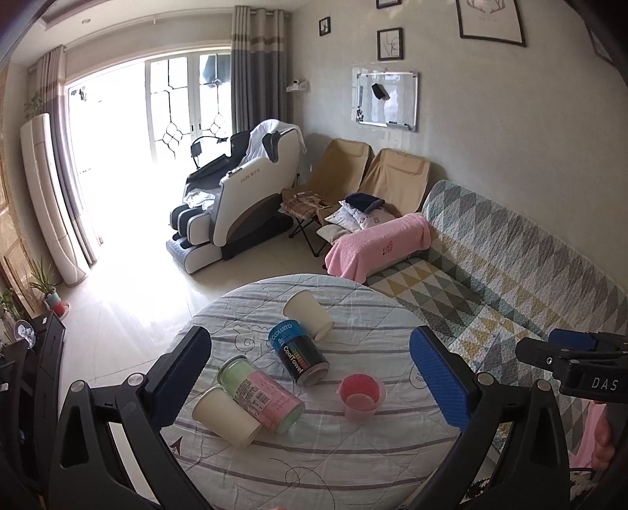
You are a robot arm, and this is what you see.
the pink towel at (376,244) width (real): 22 cm
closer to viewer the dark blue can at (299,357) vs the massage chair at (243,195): the dark blue can
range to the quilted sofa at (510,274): 89 cm
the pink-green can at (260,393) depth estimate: 30 cm
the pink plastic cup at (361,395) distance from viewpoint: 36 cm
